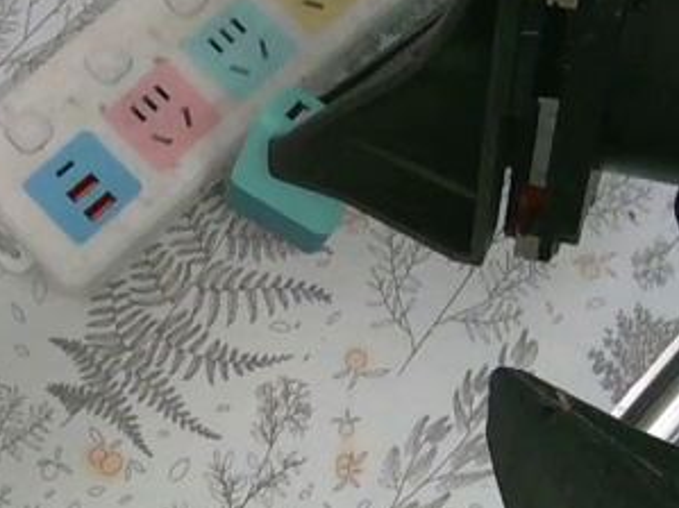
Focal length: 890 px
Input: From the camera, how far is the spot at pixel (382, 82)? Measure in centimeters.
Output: approx. 26 centimeters
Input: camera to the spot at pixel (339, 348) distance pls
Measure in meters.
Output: approx. 0.37 meters
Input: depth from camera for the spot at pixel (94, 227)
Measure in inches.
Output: approx. 13 inches
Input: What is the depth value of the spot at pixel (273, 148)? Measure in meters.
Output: approx. 0.30 meters
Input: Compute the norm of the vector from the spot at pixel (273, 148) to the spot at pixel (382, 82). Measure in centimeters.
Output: approx. 5 centimeters
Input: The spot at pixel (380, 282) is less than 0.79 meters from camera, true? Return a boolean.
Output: true
